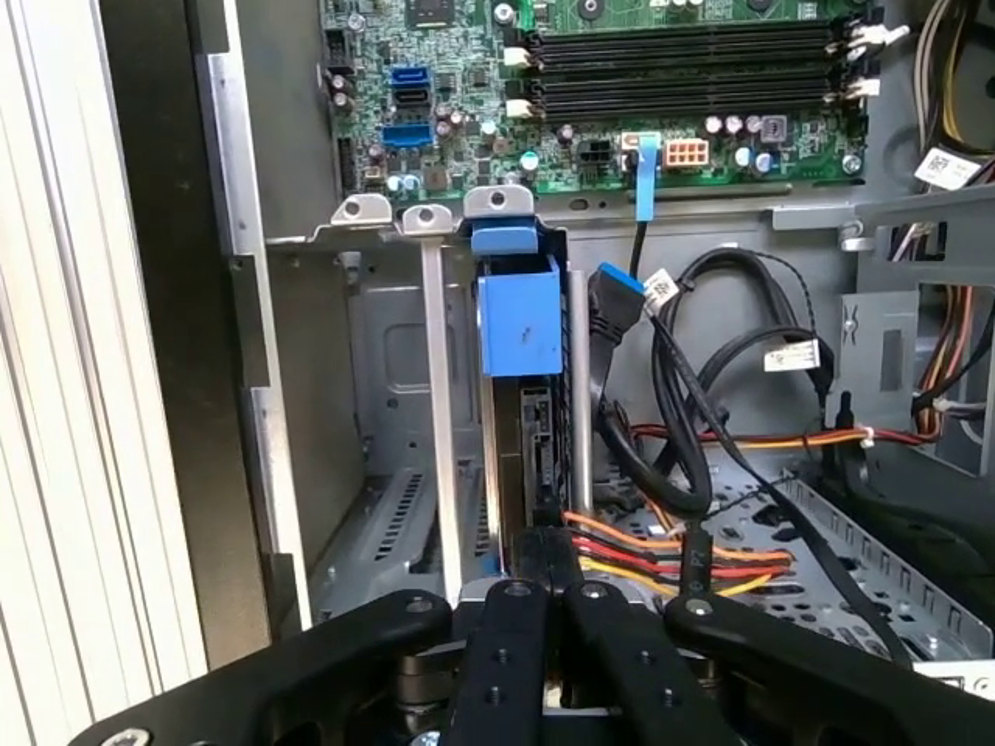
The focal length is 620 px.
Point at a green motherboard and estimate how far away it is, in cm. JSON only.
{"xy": [420, 73], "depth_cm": 27.3}
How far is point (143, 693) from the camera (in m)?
0.367
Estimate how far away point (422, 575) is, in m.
0.212
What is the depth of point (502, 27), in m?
0.275
